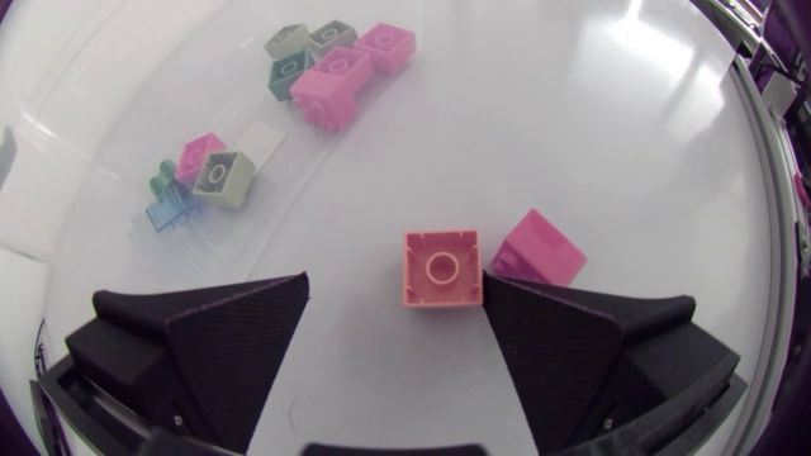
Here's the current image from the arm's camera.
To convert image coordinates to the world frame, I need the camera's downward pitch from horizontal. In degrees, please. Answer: Approximately 68 degrees
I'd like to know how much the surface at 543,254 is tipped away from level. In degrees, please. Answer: Approximately 0 degrees
